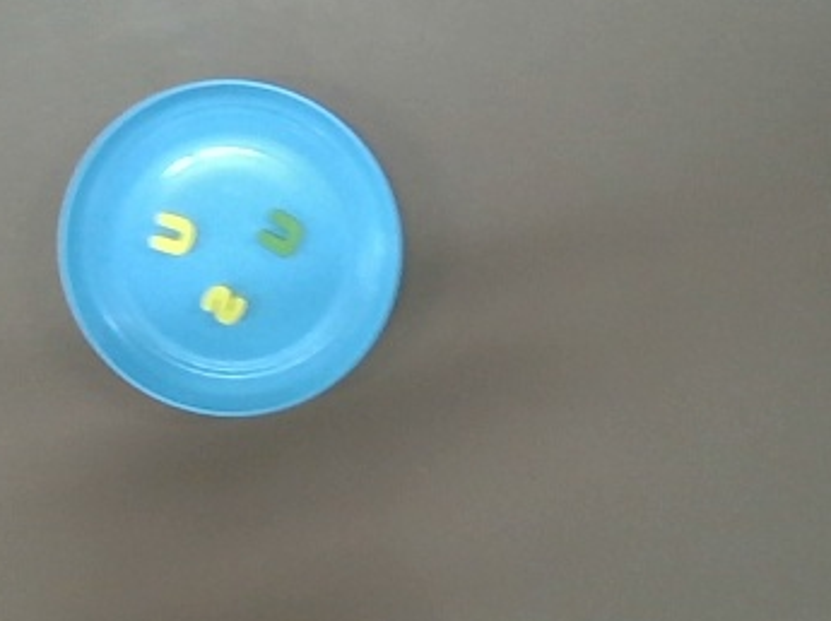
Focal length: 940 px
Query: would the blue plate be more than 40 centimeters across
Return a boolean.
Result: False
